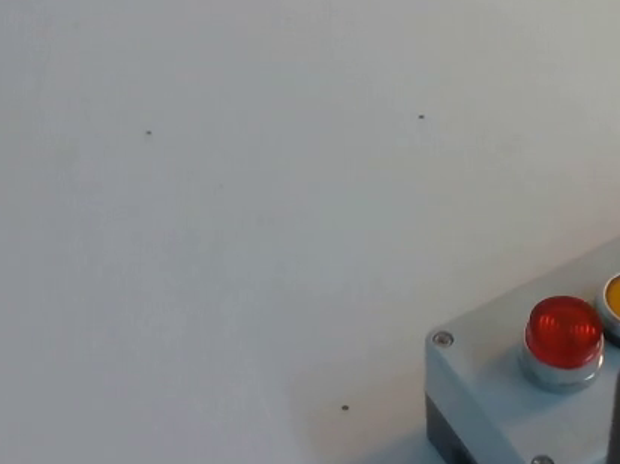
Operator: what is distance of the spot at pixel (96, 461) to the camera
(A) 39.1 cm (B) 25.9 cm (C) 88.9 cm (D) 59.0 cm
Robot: (A)
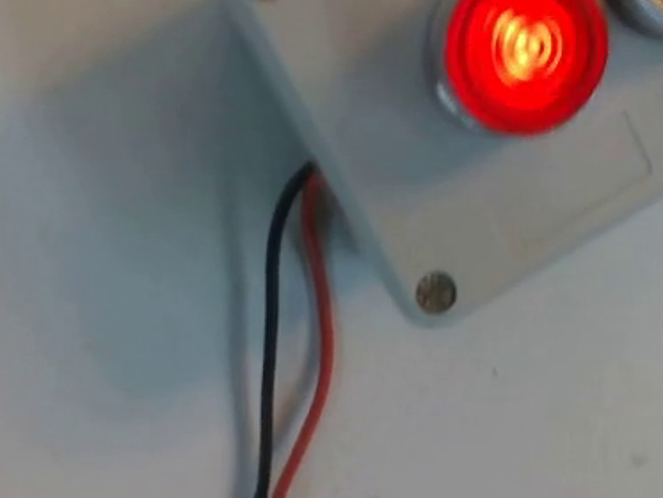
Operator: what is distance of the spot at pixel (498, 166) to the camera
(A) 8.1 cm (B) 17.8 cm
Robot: (B)
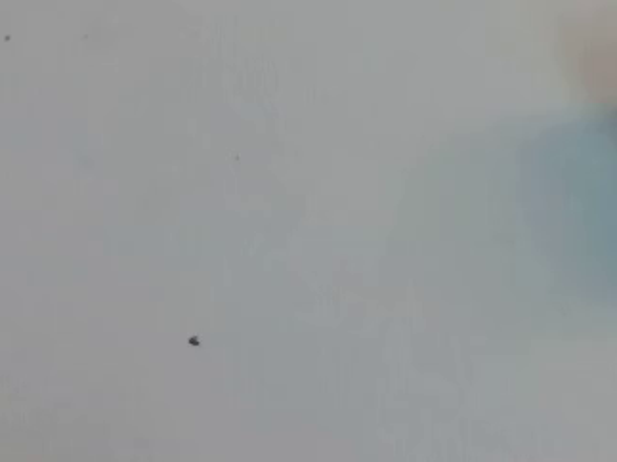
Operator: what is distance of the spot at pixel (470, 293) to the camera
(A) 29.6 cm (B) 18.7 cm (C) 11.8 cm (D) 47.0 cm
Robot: (A)
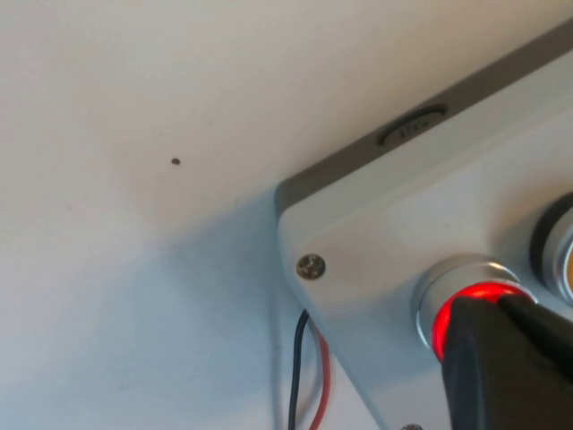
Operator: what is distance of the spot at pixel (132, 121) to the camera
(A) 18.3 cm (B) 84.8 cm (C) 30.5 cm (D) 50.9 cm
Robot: (A)
